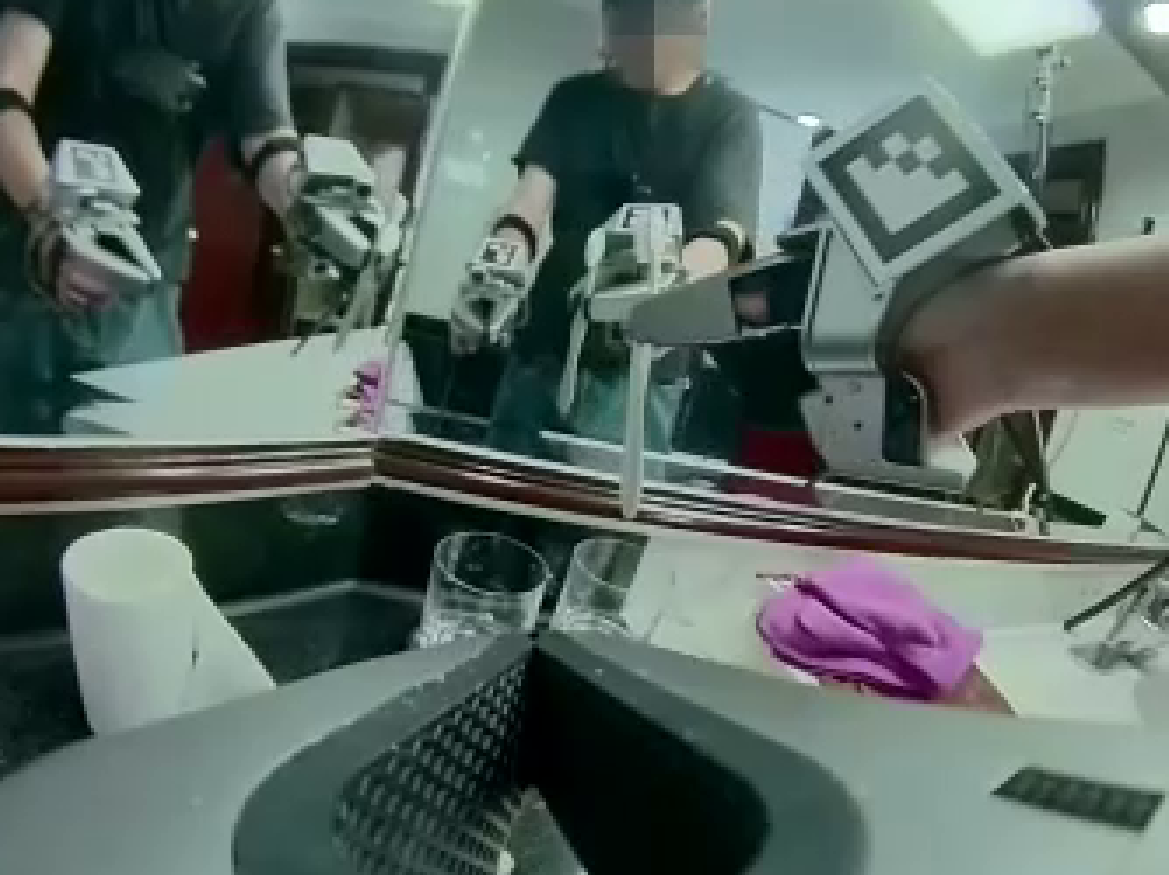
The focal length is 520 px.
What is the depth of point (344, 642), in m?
0.337
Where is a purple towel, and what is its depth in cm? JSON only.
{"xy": [862, 628], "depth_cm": 32.6}
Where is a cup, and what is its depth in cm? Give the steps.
Location: (495, 572)
Edge pixels: (431, 583), (537, 609)
Size in the image = sqrt((537 - 431)^2 + (609 - 583)^2) = 109 px
True size ≈ 6.8 cm
Depth = focal length * true size / size in the image = 520 * 6.8 / 109 = 32.4 cm
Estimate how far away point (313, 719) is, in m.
0.063
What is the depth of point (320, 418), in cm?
35.8
